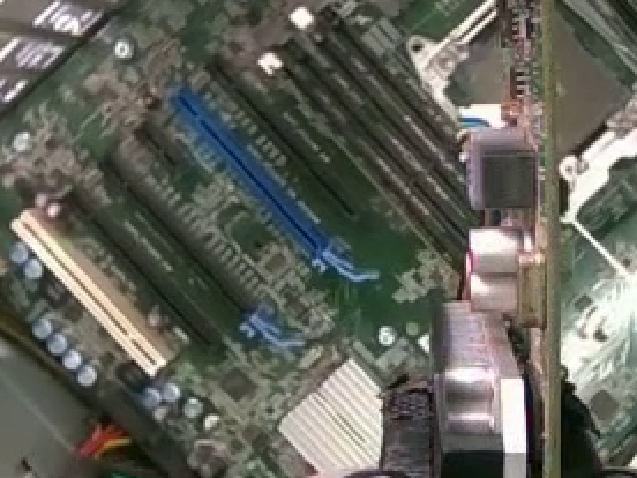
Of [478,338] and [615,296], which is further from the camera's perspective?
[615,296]

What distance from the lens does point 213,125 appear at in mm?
382

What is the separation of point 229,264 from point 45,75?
111 millimetres

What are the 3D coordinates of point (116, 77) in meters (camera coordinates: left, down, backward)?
(0.085, -0.069, -0.394)

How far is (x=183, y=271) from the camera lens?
0.401 m

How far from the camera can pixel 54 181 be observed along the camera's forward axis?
40.2 centimetres

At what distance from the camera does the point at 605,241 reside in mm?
378

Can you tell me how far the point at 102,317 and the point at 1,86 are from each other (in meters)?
0.101

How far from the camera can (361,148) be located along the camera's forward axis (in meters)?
0.384

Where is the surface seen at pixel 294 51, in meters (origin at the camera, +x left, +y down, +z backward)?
(0.010, -0.077, -0.374)

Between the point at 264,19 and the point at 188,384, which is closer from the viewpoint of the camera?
the point at 264,19

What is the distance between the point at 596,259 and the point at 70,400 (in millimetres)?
231

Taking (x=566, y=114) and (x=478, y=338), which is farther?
(x=566, y=114)

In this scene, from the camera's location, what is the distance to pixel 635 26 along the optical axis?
0.361 meters

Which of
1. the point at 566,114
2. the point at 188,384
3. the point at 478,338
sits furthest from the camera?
the point at 188,384

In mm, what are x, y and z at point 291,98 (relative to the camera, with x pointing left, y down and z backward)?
(11, -59, -383)

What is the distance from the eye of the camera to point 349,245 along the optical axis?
39.0 centimetres

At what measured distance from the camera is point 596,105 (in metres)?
0.369

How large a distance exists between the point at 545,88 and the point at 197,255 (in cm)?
28.6

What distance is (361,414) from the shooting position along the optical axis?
0.393 meters

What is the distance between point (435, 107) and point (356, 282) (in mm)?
82

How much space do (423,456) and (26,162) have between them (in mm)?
315

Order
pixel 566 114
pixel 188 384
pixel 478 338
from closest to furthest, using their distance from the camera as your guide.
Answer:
pixel 478 338 → pixel 566 114 → pixel 188 384
